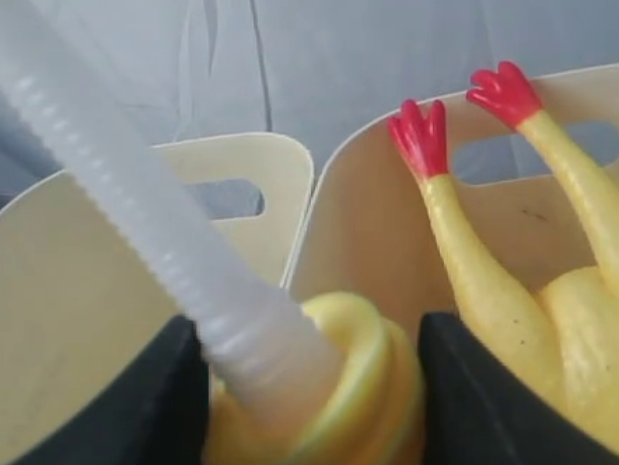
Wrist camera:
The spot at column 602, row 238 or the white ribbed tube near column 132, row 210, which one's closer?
That's the white ribbed tube near column 132, row 210.
